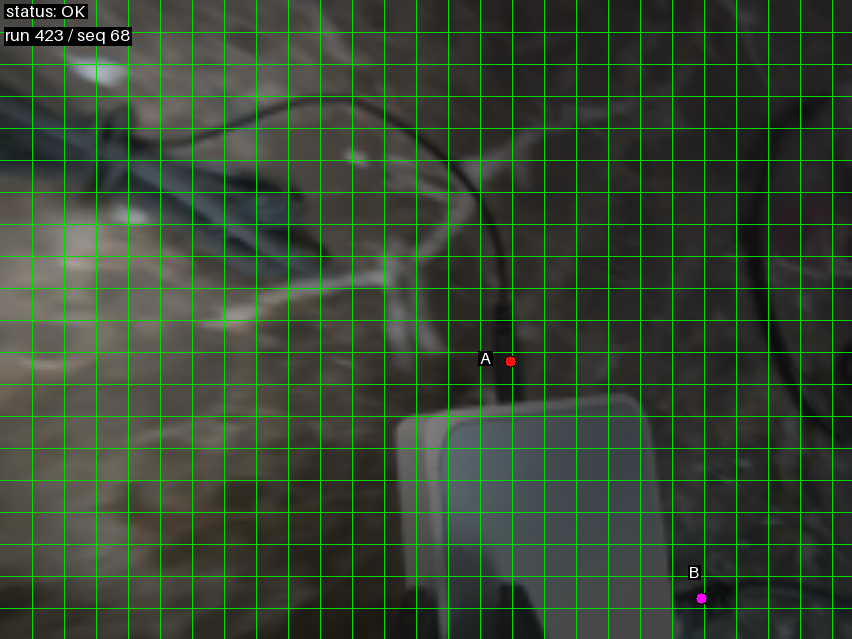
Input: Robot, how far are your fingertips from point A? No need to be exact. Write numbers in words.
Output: Sixty-four millimetres.
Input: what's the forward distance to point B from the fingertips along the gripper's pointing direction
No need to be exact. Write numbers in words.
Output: Thirty-six millimetres.
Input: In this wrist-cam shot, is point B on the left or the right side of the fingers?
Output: Right.
